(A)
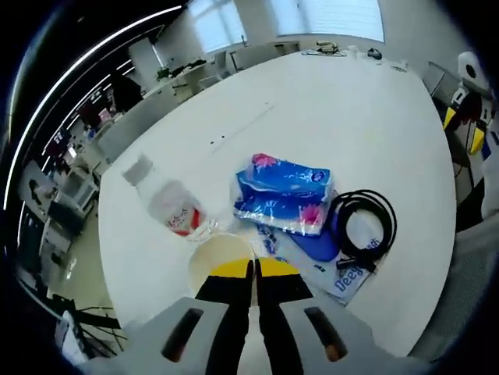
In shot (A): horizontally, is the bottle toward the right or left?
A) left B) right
A

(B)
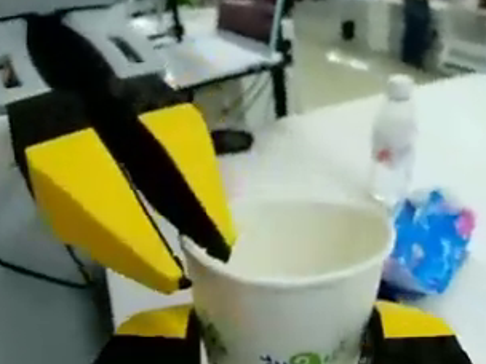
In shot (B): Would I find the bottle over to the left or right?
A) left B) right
B

